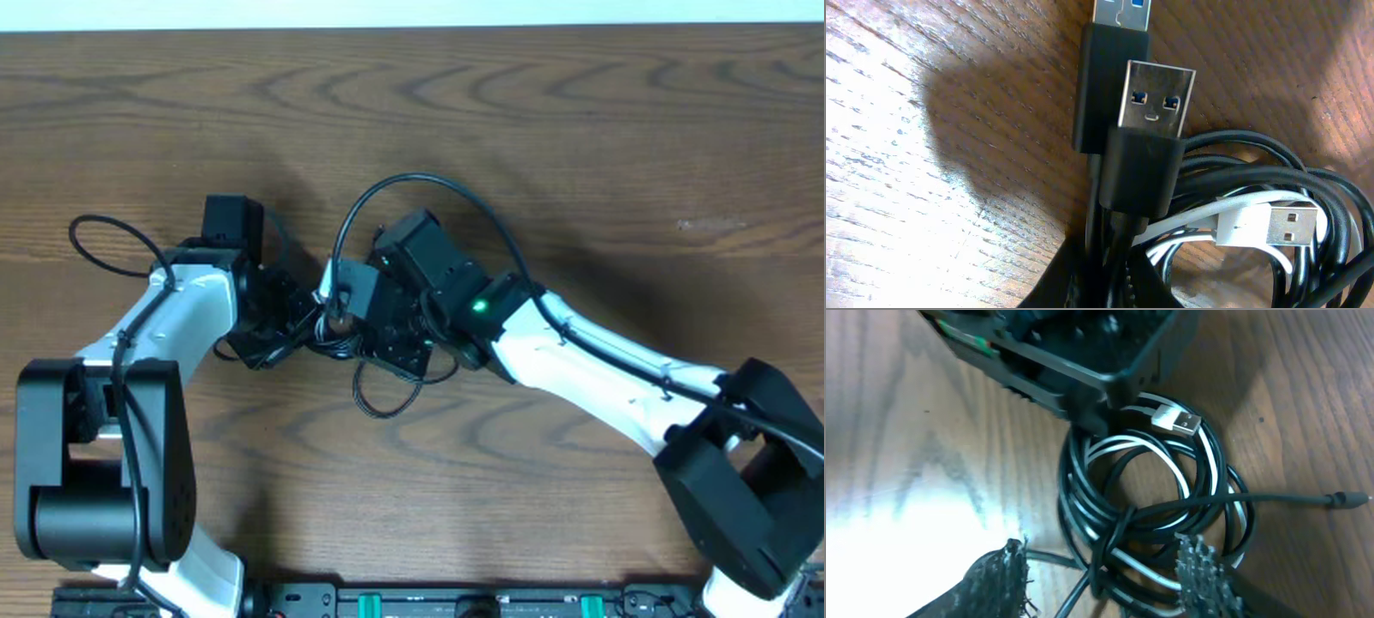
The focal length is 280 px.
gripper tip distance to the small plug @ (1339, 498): 0.17 meters
